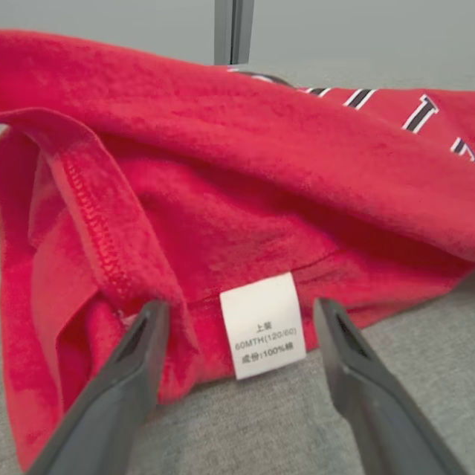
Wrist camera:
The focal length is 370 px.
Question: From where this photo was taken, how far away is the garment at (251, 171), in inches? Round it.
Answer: about 4 in

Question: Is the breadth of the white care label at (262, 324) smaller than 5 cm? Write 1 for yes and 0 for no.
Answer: 1

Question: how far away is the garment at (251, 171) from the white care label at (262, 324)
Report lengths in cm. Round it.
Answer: about 5 cm

